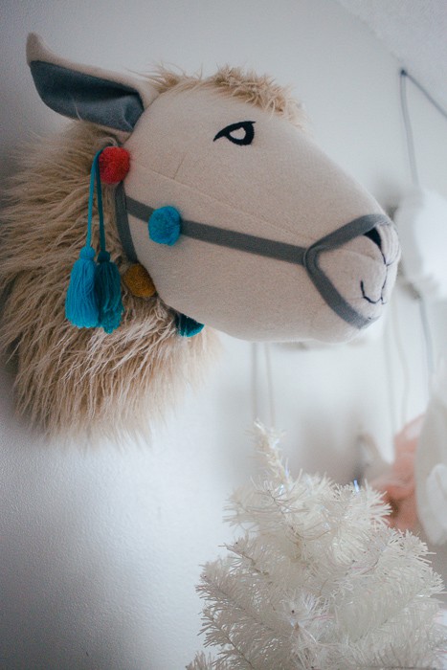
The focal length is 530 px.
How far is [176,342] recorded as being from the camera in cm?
63

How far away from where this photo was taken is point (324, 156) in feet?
1.70

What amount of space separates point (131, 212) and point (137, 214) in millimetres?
11

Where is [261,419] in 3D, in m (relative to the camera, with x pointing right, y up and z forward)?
(0.07, -0.16, 0.98)

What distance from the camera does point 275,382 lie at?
1006mm

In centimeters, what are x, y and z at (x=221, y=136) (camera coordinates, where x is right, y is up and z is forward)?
(0, 20, 52)

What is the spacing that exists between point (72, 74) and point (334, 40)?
0.89 meters

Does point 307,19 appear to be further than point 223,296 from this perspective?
Yes

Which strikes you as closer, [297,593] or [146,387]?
[297,593]

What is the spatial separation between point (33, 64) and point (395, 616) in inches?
24.8

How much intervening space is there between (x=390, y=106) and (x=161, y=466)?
1120 mm

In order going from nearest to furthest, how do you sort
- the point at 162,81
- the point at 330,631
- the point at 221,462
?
the point at 330,631, the point at 162,81, the point at 221,462

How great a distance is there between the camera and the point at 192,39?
2.95 feet

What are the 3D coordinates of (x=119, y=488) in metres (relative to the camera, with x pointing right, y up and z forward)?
(-0.15, -0.21, 0.74)

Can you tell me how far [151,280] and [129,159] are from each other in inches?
5.1

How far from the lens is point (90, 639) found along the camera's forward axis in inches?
26.1

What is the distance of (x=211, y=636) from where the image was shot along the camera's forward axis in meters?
0.50

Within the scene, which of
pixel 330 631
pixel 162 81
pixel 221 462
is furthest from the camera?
pixel 221 462

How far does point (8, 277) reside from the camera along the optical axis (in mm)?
602

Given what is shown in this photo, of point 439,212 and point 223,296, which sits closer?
point 223,296

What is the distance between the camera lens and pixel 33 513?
2.09 ft

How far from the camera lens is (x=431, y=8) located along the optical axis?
116 cm

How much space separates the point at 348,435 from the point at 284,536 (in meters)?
0.64
